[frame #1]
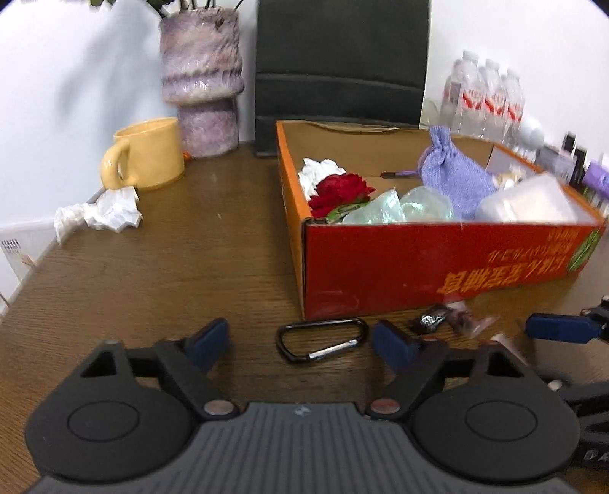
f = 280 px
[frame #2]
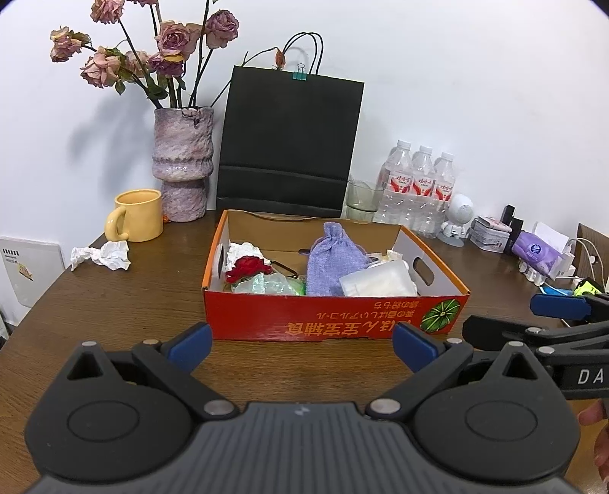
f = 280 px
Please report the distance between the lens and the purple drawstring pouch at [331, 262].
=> approximately 40.1 cm
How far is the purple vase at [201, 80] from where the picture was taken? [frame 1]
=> approximately 32.9 cm
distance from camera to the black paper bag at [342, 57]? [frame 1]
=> approximately 33.4 cm
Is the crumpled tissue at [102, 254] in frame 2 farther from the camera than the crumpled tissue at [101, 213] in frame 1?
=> yes
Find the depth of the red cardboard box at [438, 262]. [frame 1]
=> approximately 14.9 cm
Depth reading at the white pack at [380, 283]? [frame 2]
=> approximately 33.6 cm
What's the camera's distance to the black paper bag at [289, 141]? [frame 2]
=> approximately 51.0 cm
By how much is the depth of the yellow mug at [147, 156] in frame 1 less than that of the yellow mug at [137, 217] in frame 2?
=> 14.3 cm
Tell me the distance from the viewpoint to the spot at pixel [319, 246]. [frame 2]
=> approximately 41.3 cm
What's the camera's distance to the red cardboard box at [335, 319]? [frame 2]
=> approximately 30.6 cm
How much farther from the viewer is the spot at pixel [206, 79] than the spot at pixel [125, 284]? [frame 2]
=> approximately 16.5 cm
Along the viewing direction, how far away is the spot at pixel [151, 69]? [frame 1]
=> approximately 39.7 cm
